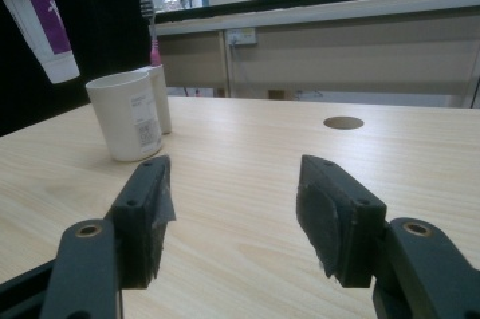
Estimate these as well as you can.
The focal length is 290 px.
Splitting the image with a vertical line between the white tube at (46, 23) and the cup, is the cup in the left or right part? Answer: Right
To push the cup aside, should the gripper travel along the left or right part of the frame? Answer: Left
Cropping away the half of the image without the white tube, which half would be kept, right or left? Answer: Left
